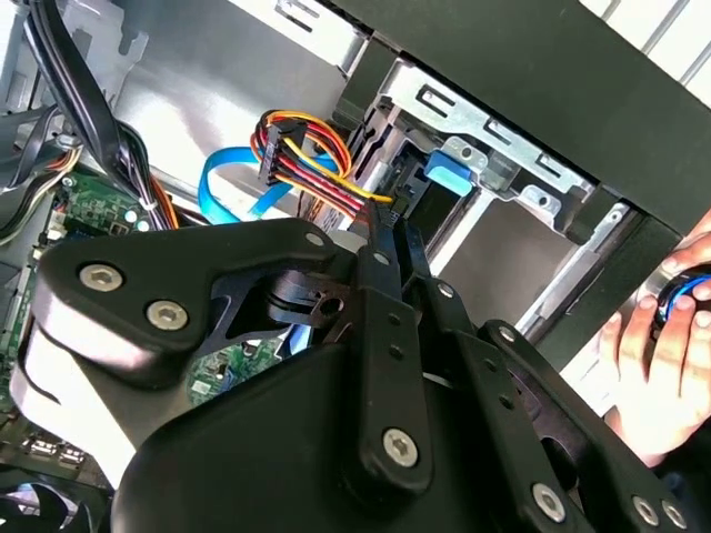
est. distance pixel (x=661, y=37) to pixel (x=693, y=237) (cm): 15.4
distance camera to pixel (x=420, y=223) (cm): 16.9
pixel (x=433, y=264) range from camera (cm): 17.3
measured depth of pixel (x=693, y=237) (cm): 34.2
line length pixel (x=418, y=221) to pixel (x=433, y=264) (cm): 1.9
farther of pixel (x=322, y=242) and pixel (x=661, y=37): pixel (x=661, y=37)
pixel (x=214, y=51) or pixel (x=418, y=221) farther away: pixel (x=214, y=51)
